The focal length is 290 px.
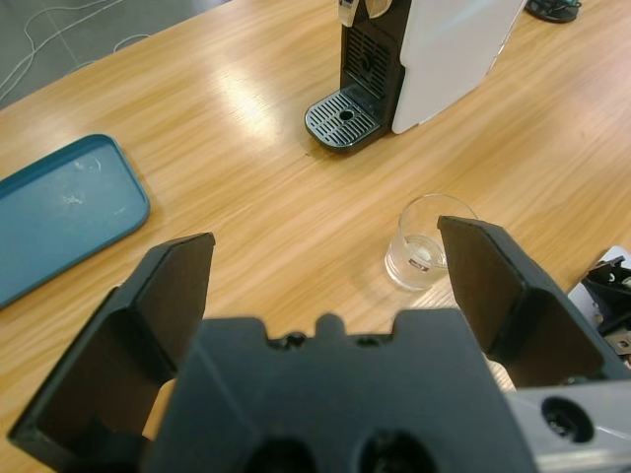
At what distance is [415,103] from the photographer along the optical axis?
0.36 metres

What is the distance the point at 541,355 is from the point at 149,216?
1.292 ft

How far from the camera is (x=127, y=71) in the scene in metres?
0.45

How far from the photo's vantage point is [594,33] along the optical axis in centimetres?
48.9

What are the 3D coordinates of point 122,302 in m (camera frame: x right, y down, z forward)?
(-0.050, 0.012, 0.073)

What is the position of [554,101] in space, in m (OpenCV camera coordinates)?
(0.343, -0.228, 0.424)

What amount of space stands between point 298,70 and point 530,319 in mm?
490

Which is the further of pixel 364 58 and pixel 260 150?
pixel 260 150

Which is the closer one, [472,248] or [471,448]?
[471,448]

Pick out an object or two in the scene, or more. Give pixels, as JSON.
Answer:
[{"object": "glass", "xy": [427, 242]}]

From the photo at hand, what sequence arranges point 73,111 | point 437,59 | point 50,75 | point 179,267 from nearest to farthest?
point 179,267 → point 437,59 → point 73,111 → point 50,75

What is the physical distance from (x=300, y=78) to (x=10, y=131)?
43.2 centimetres

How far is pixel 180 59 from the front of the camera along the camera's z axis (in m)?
0.46

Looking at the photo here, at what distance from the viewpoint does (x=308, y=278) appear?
0.33 meters

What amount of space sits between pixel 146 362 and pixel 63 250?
360 mm

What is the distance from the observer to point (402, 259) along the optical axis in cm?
28.3

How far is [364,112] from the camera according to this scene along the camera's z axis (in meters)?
0.38

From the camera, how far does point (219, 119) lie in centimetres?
41.4
